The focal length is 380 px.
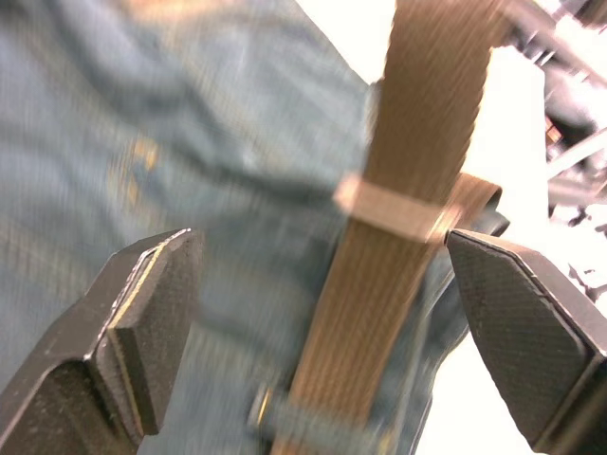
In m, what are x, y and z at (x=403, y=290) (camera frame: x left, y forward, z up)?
(-0.039, 0.143, -0.025)

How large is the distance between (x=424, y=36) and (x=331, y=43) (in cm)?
25.5

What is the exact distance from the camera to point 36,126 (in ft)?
0.590

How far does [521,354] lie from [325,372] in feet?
0.338

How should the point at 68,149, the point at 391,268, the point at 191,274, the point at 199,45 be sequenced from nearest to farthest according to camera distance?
the point at 191,274
the point at 391,268
the point at 68,149
the point at 199,45

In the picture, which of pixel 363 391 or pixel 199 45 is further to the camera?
pixel 199 45

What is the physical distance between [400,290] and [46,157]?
170 mm

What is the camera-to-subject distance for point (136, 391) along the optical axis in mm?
64

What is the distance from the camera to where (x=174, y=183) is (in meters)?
0.193

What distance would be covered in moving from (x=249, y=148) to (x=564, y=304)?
0.627 ft

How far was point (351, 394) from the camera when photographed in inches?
6.34

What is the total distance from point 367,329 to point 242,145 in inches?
5.19

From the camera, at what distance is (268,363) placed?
16.6 cm

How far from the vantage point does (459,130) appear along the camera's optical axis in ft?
0.366

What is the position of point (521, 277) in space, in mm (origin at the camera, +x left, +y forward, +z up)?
(-42, 70, -10)

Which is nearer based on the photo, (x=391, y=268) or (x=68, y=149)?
(x=391, y=268)

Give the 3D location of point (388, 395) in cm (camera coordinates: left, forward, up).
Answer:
(-4.1, 17.7, -8.1)

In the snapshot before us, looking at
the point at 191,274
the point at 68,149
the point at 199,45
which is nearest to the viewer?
the point at 191,274

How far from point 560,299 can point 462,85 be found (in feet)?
0.226

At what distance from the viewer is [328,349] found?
6.23 inches

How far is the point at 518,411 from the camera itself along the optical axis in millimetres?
72

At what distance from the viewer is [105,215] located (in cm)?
17.1

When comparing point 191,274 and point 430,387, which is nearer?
point 191,274
